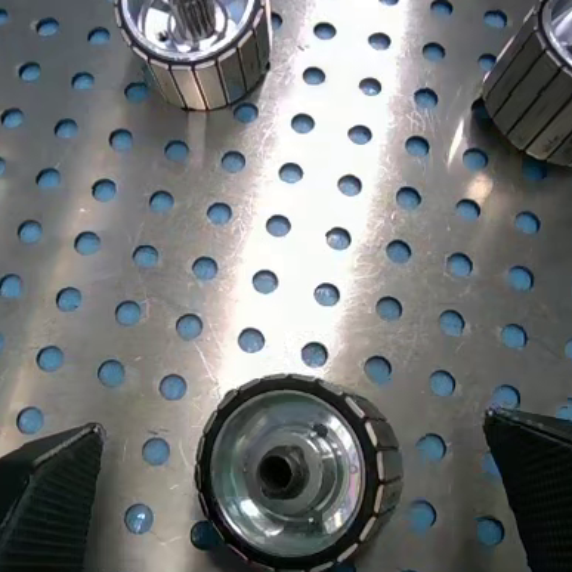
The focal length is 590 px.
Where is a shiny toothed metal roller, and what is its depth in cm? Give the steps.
Pixel: (201, 48)
Edges: (138, 55), (268, 55)
Span in the image = 268 - 138 = 130 px
True span: about 3.1 cm
Distance = focal length * true span / span in the image = 590 * 3.1 / 130 = 14.1 cm
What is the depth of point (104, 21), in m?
0.154
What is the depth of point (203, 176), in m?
0.140
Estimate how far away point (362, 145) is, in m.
0.141
